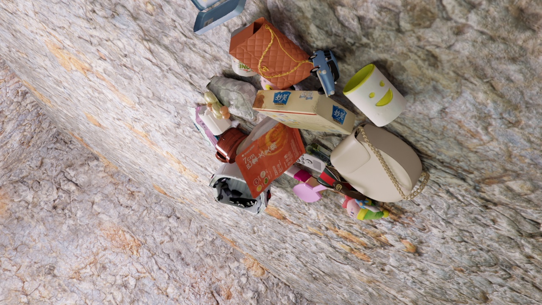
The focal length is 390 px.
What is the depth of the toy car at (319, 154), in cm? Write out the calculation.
Edge pixels: (305, 148), (331, 164)
True span ≈ 9.2 cm
Span in the image = √((331 - 305)² + (164 - 148)²) = 31 px
Depth = focal length · true span / span in the image = 390 · 9.2 / 31 = 115.7 cm
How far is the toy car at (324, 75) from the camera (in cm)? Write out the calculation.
Edge pixels: (320, 49), (329, 96)
True span ≈ 9.7 cm
Span in the image = √((329 - 320)² + (96 - 49)²) = 48 px
Depth = focal length · true span / span in the image = 390 · 9.7 / 48 = 78.8 cm
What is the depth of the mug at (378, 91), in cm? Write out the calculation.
Edge pixels: (354, 74), (397, 117)
True span ≈ 12.6 cm
Span in the image = √((397 - 354)² + (117 - 74)²) = 61 px
Depth = focal length · true span / span in the image = 390 · 12.6 / 61 = 80.6 cm
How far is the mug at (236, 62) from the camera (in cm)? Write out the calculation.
Edge pixels: (235, 29), (246, 77)
True span ≈ 11.8 cm
Span in the image = √((246 - 235)² + (77 - 29)²) = 49 px
Depth = focal length · true span / span in the image = 390 · 11.8 / 49 = 93.9 cm
